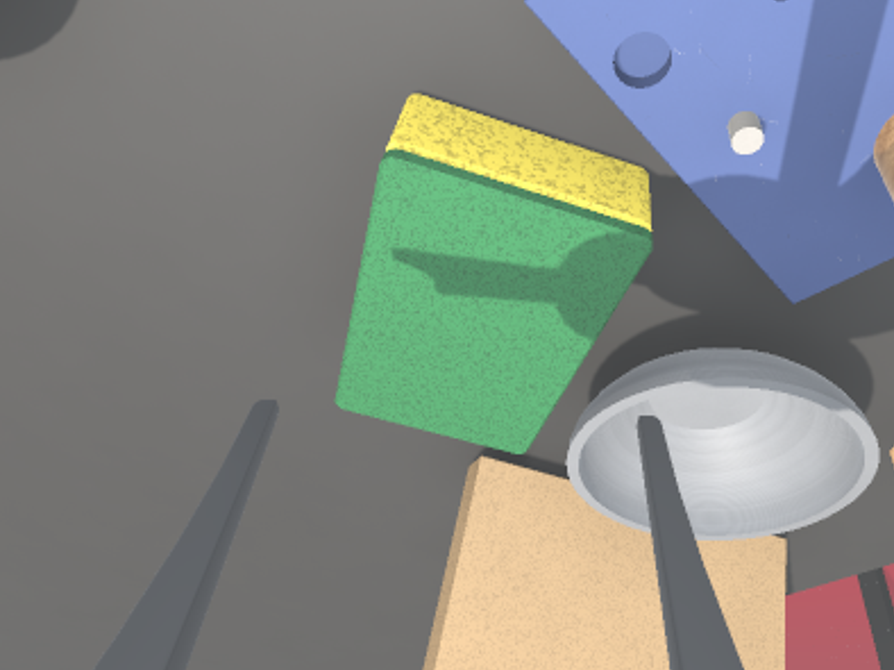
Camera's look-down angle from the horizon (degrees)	41 degrees
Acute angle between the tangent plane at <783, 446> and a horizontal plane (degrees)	41 degrees
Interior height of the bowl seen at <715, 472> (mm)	34 millimeters
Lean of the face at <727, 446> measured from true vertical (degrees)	55 degrees
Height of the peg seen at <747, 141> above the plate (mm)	8 millimeters
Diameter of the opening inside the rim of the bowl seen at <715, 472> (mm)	99 millimeters
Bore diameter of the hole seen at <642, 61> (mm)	14 millimeters
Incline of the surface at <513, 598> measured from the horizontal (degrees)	73 degrees
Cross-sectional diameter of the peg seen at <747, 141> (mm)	8 millimeters
